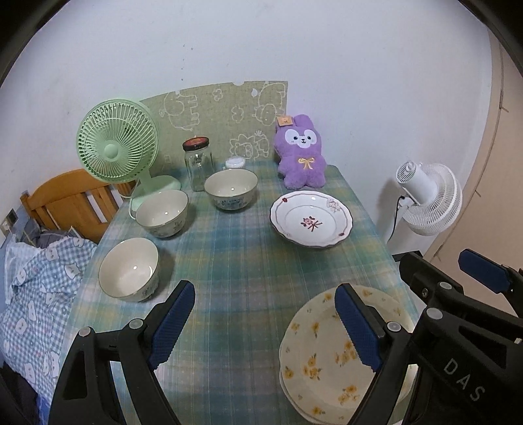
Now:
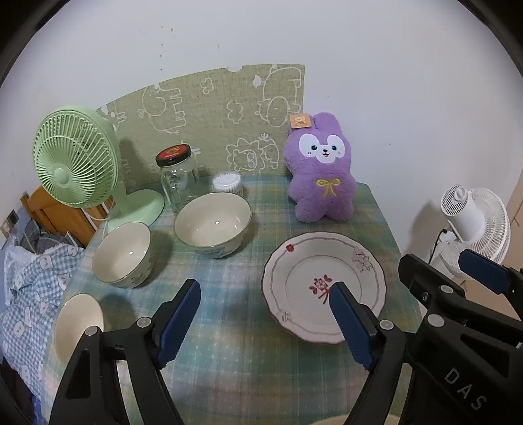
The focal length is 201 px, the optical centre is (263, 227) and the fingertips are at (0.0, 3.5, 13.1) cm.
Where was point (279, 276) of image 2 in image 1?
[280, 215]
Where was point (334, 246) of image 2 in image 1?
[314, 199]
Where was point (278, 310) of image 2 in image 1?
[283, 231]
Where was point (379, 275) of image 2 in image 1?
[346, 213]
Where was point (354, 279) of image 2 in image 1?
[330, 218]
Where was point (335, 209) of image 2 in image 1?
[312, 178]
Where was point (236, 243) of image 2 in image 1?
[249, 196]
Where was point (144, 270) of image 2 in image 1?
[182, 219]
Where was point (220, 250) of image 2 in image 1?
[240, 200]
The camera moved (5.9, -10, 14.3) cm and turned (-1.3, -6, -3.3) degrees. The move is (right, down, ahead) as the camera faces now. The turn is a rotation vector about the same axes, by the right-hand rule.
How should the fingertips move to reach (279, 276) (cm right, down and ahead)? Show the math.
Match in image 1: (280, 215)
Lens distortion: small
Without the rotation = (280, 215) rotated by (1.3, 6, 3.3) degrees = (302, 212)
Disparity in y = 212 - 276 = -64 px
Pixels from centre = 212 - 227 = -15 px
Depth = (focal length * move down - pixels from centre * move ahead) / disparity = (201 * (-10) - (-15) * 14.3) / (-64) = (-2010 - (-214.5)) / (-64) = -1795.5 / (-64) = 28.1 cm
Right of the camera = (x - centre x) * depth / focal length = (279 - 263) * 28.1 / 201 = 2.2 cm
Down from the camera = (y - centre y) * depth / focal length = (276 - 227) * 28.1 / 201 = 6.9 cm
Offset = (right, down, depth) - fingertips = (2.2, 6.9, 28.1) - (0.0, 3.5, 13.1) = (2.2, 3.4, 15.0) cm
If I closed now, would that point be between the fingertips? no
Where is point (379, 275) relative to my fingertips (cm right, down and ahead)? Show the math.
Match in image 1: (346, 213)
Lens distortion: too large to triangulate
Estimated depth ~ 25.1 cm
Right of the camera ~ 16.6 cm
Down from the camera ~ 6.9 cm
Offset = (right, down, depth) - fingertips = (16.6, 6.9, 25.1) - (0.0, 3.5, 13.1) = (16.6, 3.4, 12.0) cm
If I closed now, would that point be between the fingertips? no
